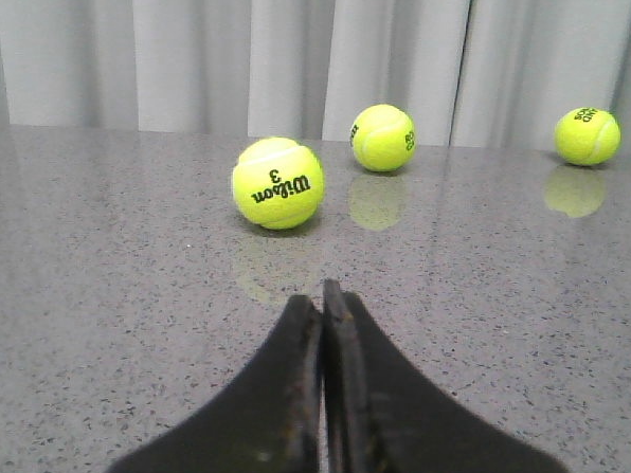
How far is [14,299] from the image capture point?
30.4cm

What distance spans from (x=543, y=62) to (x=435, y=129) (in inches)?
6.02

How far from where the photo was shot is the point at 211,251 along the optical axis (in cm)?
36.3

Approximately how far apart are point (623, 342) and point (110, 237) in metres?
0.33

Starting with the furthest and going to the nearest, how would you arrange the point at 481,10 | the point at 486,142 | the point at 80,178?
the point at 486,142 → the point at 481,10 → the point at 80,178

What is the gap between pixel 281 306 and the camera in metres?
0.30

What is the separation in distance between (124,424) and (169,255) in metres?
0.15

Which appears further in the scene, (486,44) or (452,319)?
(486,44)

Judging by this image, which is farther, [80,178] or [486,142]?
[486,142]

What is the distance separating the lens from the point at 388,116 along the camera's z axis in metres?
0.50

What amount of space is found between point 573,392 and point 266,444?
0.23m

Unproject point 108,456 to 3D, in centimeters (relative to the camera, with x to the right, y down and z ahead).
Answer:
(-7.9, 8.4, 20.5)

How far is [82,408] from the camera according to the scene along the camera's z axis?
22.7cm

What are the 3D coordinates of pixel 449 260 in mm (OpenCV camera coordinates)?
(93, 17, 362)

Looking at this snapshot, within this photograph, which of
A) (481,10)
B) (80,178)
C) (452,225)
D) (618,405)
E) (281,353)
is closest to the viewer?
(281,353)

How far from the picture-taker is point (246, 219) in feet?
1.37

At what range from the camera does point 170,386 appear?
0.786 feet

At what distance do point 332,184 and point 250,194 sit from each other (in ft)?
0.50

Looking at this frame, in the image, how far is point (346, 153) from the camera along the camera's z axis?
60.9cm

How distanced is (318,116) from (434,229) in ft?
0.98

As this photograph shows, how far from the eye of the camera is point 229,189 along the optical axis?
1.578 ft

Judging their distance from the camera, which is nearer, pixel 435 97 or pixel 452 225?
pixel 452 225

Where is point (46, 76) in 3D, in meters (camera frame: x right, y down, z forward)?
(-0.328, -0.195, 0.631)
